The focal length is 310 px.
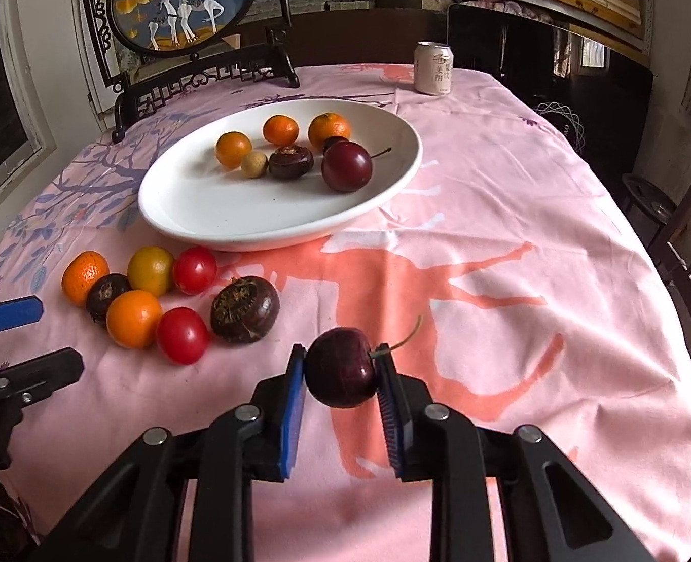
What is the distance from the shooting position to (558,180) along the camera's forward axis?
244 mm

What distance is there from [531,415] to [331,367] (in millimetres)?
105

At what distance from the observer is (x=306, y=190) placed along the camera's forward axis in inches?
9.63

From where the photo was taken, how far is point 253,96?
46.6 centimetres

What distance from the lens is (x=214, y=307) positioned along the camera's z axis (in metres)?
0.159

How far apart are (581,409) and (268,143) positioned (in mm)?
352

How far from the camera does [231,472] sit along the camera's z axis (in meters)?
0.054

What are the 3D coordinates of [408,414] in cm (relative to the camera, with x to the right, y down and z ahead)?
(1.6, 3.5, 7.5)

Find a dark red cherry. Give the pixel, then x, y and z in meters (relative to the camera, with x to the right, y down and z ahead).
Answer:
[340,366], at (-0.002, 0.030, 0.107)

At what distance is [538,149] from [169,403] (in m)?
0.415

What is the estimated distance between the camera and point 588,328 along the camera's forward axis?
5.55 inches

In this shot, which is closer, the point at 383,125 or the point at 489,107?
the point at 383,125

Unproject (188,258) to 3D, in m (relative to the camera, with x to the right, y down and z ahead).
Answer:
(-0.098, -0.014, 0.178)

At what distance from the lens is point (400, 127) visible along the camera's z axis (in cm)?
26.7

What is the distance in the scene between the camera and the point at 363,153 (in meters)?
0.221

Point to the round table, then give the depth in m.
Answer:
(549, 248), 0.193 m

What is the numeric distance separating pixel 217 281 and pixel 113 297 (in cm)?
7.7

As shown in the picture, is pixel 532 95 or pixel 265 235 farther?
pixel 532 95

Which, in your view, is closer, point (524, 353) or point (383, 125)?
point (524, 353)

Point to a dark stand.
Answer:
(184,0)

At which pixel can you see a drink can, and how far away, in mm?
[433, 67], 394 mm
